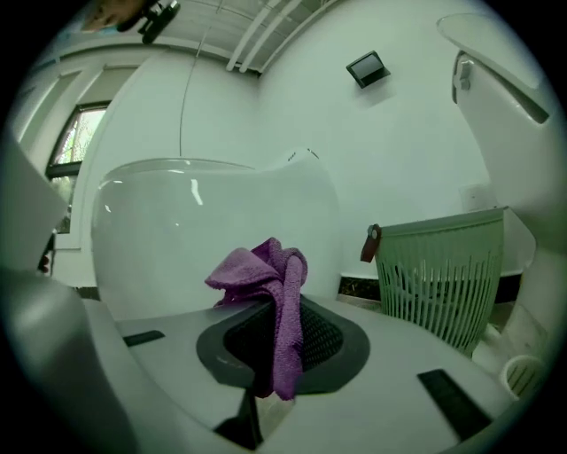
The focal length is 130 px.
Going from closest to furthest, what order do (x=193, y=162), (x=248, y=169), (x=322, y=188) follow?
(x=193, y=162)
(x=248, y=169)
(x=322, y=188)

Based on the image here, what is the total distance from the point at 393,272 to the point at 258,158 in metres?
1.38

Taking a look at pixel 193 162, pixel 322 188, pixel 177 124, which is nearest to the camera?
pixel 193 162

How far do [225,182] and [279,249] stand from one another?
12.9 centimetres

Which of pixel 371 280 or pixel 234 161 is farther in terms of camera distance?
pixel 234 161

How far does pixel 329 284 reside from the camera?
293mm

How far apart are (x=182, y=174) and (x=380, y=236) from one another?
0.35 meters

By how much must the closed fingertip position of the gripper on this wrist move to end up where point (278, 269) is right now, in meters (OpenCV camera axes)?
(0.001, -0.016, 0.002)

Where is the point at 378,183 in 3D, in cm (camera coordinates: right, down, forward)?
(38.5, -17.0, 47.5)

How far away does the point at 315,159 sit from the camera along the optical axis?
1.200 ft

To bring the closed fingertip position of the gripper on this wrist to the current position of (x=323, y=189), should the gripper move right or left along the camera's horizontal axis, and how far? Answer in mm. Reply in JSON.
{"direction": "right", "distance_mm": 104}

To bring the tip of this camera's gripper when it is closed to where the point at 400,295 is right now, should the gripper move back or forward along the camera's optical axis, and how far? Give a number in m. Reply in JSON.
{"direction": "forward", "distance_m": 0.093}

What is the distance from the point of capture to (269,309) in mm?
85

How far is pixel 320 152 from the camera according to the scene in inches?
27.74

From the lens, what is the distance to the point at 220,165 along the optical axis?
0.588 feet

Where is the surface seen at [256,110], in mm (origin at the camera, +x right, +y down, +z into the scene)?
(-358, -1412, 1327)

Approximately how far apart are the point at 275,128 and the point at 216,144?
545mm

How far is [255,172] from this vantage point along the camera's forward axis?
0.21 meters

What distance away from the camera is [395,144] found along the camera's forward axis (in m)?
0.40

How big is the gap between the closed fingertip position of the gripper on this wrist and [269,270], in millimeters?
19

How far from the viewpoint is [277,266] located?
11.0cm

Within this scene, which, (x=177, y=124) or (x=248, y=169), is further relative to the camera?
(x=177, y=124)

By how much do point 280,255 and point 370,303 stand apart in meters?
0.57

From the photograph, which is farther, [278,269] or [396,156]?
[396,156]

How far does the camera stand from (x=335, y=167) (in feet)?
2.08

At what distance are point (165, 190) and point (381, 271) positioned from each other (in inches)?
16.46

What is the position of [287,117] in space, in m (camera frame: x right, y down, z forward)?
(0.015, -0.871, 0.910)
